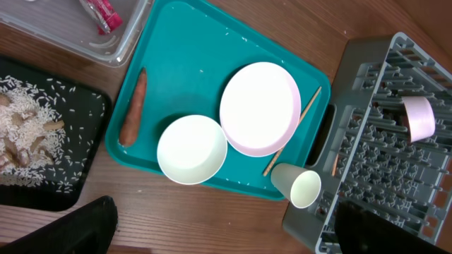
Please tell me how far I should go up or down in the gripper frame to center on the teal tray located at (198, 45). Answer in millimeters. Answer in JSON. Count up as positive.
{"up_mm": 26}
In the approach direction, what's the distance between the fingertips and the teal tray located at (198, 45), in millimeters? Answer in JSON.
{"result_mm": 351}
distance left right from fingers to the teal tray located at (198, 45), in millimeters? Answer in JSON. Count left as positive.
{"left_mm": 49}
